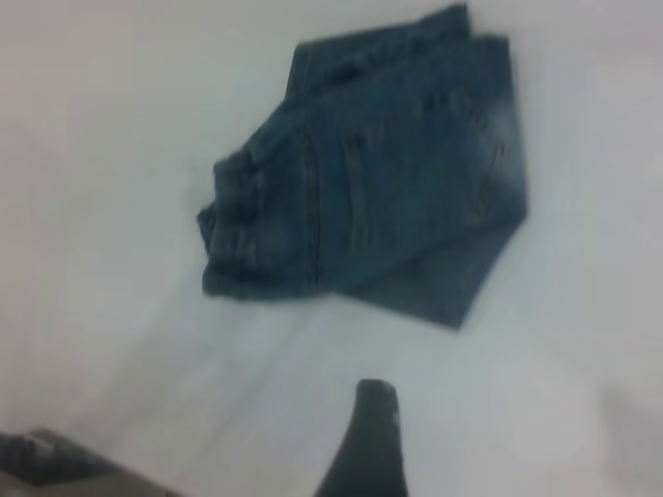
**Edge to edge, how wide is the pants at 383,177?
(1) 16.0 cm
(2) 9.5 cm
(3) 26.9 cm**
3

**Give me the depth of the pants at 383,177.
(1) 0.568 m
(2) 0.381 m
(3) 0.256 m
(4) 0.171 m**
1

